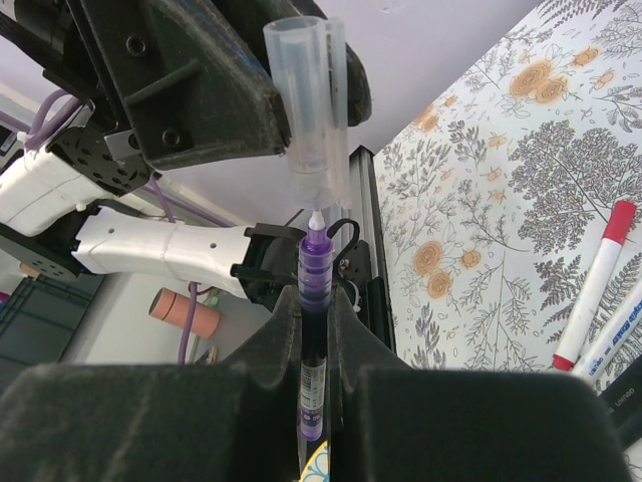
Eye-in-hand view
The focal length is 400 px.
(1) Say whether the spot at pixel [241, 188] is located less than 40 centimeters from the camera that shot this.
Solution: no
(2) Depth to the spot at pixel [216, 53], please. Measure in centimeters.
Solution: I'd estimate 8.5 centimeters.
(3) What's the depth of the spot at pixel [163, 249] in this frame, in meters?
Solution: I'd say 0.408 meters.
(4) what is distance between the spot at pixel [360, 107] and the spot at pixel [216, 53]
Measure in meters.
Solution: That's roughly 0.034 meters.
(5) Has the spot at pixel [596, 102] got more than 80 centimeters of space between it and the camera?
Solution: no
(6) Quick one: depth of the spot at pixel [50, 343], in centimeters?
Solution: The spot at pixel [50, 343] sits about 188.8 centimeters away.
